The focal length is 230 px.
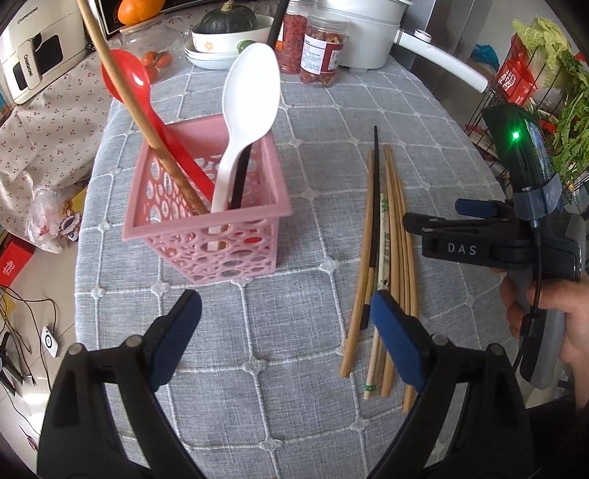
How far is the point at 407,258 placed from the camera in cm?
19.4

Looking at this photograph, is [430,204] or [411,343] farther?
[430,204]

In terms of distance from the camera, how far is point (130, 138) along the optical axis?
0.225m

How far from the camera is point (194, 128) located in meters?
0.116

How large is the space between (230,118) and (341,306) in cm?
15.4

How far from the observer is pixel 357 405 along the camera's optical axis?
14.3 centimetres

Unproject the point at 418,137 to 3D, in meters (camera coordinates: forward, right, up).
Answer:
(0.275, 0.181, 0.144)

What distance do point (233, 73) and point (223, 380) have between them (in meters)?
0.197

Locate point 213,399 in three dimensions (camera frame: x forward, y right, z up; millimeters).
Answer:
(136, -59, -121)

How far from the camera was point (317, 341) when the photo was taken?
0.164 m

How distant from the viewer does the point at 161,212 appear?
0.388ft

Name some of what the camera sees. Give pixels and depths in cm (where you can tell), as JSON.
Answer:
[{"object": "grey checked tablecloth", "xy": [295, 118], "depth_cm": 25.9}, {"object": "white spoon", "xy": [250, 103], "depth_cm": 9.9}, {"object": "pink perforated basket", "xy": [208, 227]}, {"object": "long wooden handle", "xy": [144, 118], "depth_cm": 9.3}, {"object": "dark squash", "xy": [228, 23]}, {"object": "black chopstick", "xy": [241, 178], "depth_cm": 13.3}]

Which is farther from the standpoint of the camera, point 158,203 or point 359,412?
point 359,412

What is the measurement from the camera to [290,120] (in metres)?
0.257

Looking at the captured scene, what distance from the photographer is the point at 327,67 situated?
26.1cm

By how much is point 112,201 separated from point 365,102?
14.17 inches

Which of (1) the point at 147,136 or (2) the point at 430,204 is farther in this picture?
(2) the point at 430,204

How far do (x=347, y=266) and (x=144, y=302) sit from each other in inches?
6.92
